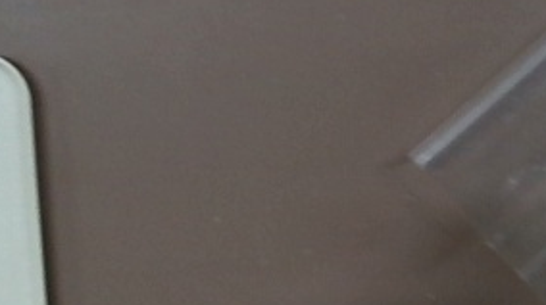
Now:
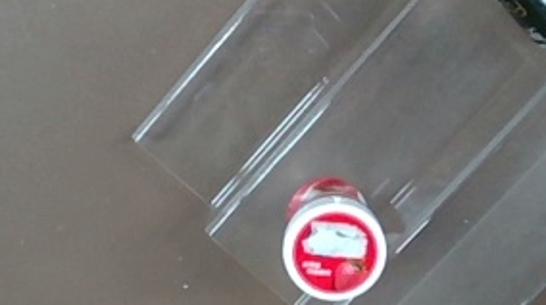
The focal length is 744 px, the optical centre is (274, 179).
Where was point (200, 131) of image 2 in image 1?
[478, 163]
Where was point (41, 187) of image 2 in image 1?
[296, 205]
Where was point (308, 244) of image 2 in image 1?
out of view
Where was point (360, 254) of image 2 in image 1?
out of view
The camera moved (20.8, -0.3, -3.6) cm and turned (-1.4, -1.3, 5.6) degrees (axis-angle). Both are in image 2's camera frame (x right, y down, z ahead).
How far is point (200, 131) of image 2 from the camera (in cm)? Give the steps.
Match in image 1: (478, 163)
Lens distortion: small
With the camera's turn undone = (478, 163) rotated by (1.4, 1.3, -5.6) degrees = (493, 124)
Parallax in x = 493 - 200 = 293 px
Pixels from centre = 493 - 274 = 219 px
Depth = (focal length * move right - pixels from centre * move ahead) / parallax = (744 * 20.8 - 219 * (-3.6)) / 293 = (15475.2 - (-788.4)) / 293 = 16263.6 / 293 = 55.5 cm
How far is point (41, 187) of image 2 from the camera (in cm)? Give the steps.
Match in image 1: (296, 205)
Lens distortion: small
With the camera's turn undone = (296, 205) rotated by (1.4, 1.3, -5.6) degrees = (314, 184)
Parallax in x = 314 - 41 = 273 px
Pixels from centre = 314 - 274 = 40 px
Depth = (focal length * move right - pixels from centre * move ahead) / parallax = (744 * 20.8 - 40 * (-3.6)) / 273 = (15475.2 - (-144)) / 273 = 15619.2 / 273 = 57.2 cm
